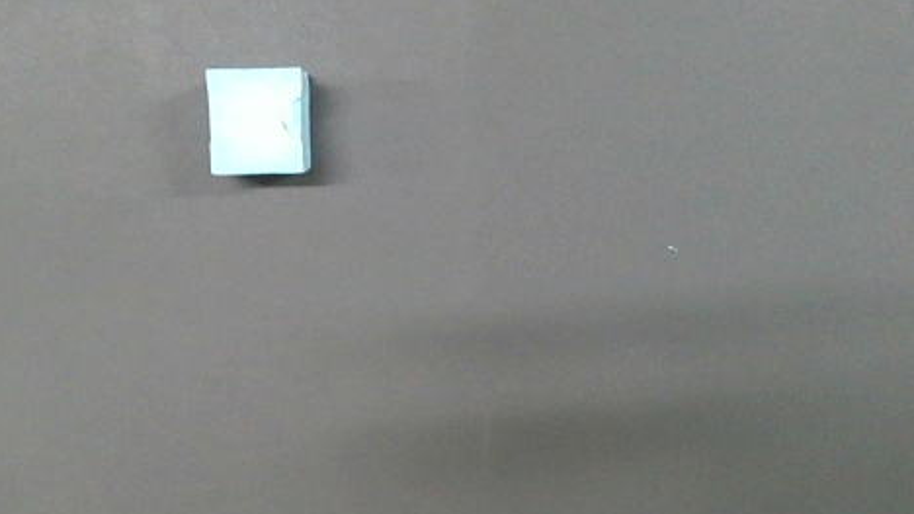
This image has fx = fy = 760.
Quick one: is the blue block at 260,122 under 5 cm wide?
No.
